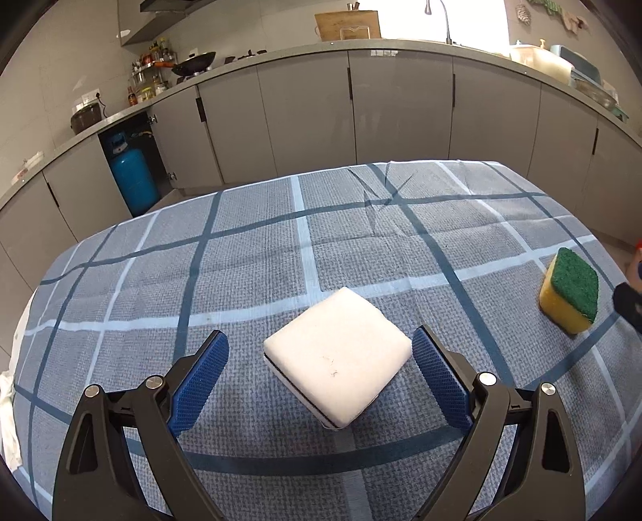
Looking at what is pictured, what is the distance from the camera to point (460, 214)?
0.224m

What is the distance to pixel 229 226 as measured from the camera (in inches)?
9.87

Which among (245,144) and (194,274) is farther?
(245,144)

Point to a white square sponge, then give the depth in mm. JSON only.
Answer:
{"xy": [338, 357], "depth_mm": 106}

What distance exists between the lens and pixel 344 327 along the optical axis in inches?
4.58

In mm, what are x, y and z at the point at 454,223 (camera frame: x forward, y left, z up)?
(214, -133, 39)

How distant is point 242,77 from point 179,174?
2.732ft

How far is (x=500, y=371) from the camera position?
0.365 ft

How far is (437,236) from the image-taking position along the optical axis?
20.2 centimetres

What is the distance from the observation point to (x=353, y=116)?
3.048 ft

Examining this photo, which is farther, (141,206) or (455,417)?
(141,206)

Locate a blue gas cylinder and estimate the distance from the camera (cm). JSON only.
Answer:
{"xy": [133, 180], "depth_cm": 122.0}

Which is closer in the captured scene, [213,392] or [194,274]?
[213,392]

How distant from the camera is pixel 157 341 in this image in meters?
0.155

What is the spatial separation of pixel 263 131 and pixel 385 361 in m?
1.249

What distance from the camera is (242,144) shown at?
117.3 centimetres

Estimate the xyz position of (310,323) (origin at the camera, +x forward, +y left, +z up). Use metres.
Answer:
(0.119, 0.004, -0.029)

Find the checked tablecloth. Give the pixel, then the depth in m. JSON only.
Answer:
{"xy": [249, 257], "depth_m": 0.210}

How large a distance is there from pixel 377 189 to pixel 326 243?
106mm

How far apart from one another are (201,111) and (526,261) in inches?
58.21
